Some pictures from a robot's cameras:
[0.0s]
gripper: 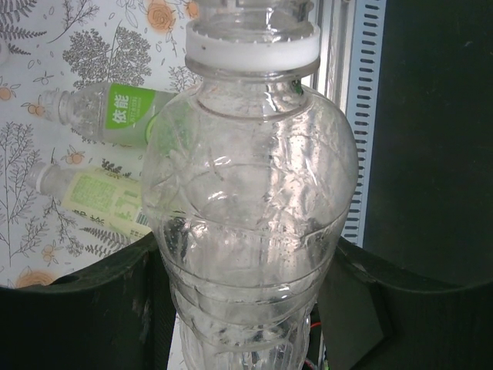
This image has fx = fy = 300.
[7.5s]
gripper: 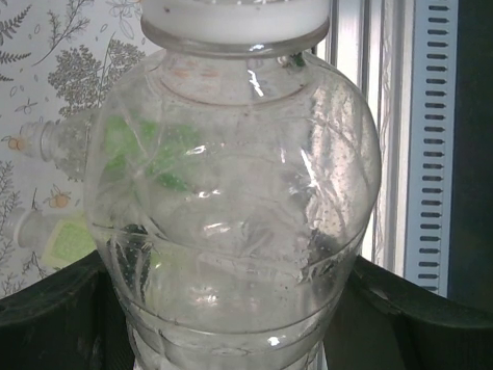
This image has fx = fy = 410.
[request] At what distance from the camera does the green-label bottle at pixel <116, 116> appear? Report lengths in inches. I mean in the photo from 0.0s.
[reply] 11.0 inches.
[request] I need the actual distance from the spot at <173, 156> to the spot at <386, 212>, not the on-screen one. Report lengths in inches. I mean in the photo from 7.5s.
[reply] 13.1 inches.
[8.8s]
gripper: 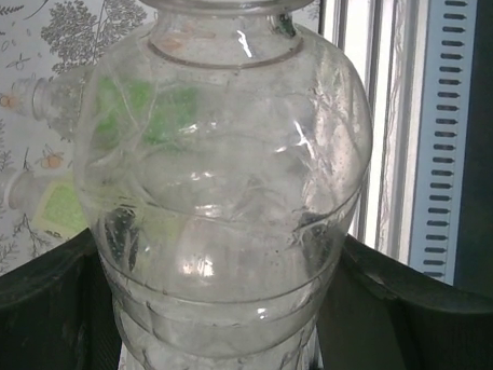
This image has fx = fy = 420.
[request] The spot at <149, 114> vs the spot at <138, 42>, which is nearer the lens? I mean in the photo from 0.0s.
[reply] The spot at <149, 114>.
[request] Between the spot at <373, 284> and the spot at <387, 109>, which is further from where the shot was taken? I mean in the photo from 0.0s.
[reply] The spot at <387, 109>.
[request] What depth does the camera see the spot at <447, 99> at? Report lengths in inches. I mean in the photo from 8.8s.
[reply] 14.5 inches.
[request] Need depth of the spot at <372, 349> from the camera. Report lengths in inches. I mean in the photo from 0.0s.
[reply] 2.7 inches.
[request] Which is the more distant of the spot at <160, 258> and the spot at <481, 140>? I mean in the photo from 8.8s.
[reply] The spot at <481, 140>.
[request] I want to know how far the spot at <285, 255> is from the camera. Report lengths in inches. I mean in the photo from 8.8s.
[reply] 3.1 inches.
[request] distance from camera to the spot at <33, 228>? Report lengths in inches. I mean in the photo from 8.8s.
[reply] 13.9 inches.
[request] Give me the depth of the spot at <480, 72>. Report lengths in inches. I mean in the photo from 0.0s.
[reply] 15.8 inches.
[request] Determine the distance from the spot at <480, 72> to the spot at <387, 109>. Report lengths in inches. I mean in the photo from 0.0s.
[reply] 5.7 inches.
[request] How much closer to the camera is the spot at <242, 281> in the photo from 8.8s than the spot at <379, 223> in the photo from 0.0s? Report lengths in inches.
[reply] 12.5 inches.
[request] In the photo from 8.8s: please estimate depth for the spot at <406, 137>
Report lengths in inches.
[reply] 14.5 inches.
